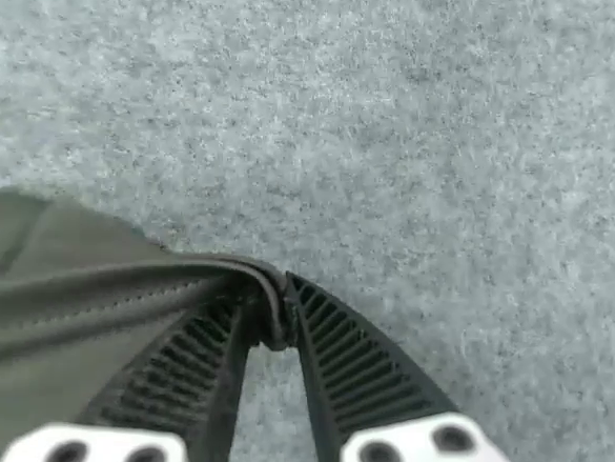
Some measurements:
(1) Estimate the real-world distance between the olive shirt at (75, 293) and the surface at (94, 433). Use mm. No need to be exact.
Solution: Approximately 67 millimeters.
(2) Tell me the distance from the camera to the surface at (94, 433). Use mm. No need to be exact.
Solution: Looks like 76 millimeters.
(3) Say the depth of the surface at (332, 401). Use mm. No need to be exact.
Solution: It's about 90 millimeters away.
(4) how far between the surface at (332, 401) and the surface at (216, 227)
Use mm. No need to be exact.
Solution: It's about 78 millimeters.
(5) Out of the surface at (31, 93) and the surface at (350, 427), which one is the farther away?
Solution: The farther one is the surface at (31, 93).
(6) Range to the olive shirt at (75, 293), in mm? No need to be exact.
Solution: That's 134 millimeters.
